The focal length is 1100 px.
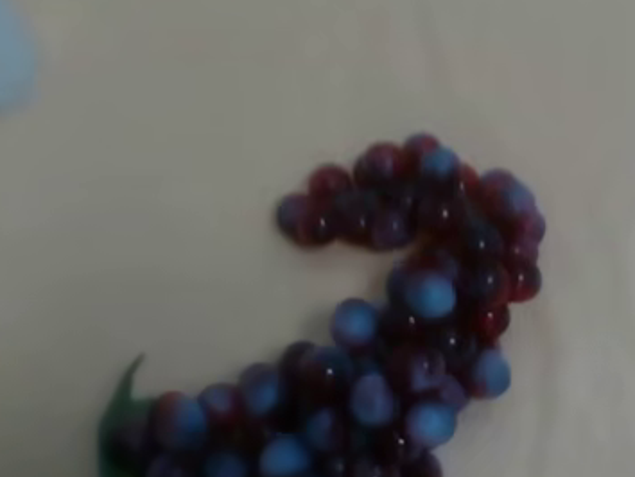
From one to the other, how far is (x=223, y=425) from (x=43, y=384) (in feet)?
0.335

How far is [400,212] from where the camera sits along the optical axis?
0.445 meters

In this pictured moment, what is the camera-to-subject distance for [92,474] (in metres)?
0.437

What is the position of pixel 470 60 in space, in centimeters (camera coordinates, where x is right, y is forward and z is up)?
(6.8, 48.9, 7.9)

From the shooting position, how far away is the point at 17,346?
0.471 metres

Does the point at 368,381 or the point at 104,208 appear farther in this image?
the point at 104,208

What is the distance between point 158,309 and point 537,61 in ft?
0.638

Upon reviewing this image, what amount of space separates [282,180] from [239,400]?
4.61 inches

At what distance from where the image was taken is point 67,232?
0.493 m

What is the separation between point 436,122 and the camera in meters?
0.477

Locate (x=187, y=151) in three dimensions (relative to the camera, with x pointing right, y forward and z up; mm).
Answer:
(-57, 499, 38)

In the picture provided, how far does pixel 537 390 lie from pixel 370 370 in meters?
0.073

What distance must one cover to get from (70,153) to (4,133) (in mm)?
36

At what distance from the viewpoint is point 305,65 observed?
1.664ft

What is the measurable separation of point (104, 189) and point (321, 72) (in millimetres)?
109

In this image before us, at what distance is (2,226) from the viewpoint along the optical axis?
501 mm

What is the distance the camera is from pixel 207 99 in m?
0.510

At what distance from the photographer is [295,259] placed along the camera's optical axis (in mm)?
461

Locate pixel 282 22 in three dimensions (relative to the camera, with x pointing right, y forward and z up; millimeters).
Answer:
(-16, 521, 99)

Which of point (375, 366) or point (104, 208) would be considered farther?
point (104, 208)

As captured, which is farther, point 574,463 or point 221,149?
point 221,149
